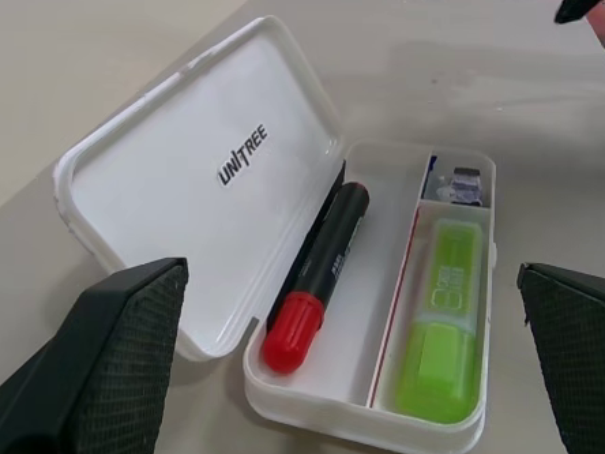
Prompt: What's the minimum gripper opening that fits around the marker @ <286, 344>?
Response: 16 millimetres

Prompt: Camera distance of the lime-green highlighter @ <435, 386>?
Response: 178 millimetres

Prompt: Tell me the distance between the lime-green highlighter @ <435, 386> and the marker @ <286, 344>.
Response: 56 millimetres

